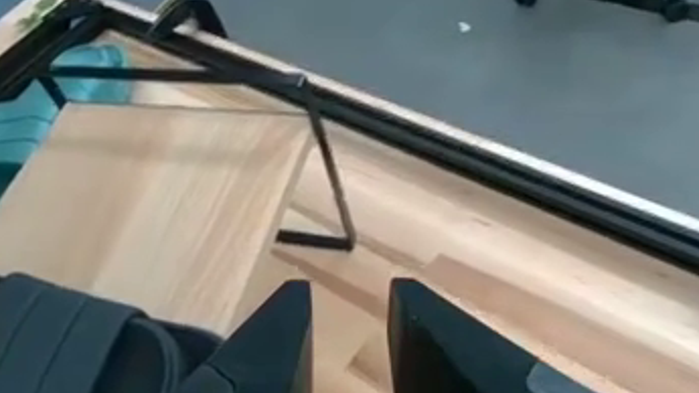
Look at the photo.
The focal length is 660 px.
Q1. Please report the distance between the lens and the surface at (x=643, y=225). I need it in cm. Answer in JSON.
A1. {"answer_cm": 47.8}

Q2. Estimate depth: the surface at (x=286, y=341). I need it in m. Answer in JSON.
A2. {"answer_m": 0.080}

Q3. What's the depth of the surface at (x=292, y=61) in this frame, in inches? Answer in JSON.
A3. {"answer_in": 82.2}

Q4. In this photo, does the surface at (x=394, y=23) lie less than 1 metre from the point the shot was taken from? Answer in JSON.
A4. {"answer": false}

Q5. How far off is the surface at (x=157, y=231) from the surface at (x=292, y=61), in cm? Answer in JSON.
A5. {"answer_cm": 176.6}

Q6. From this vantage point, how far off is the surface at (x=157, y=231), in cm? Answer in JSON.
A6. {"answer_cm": 38.1}

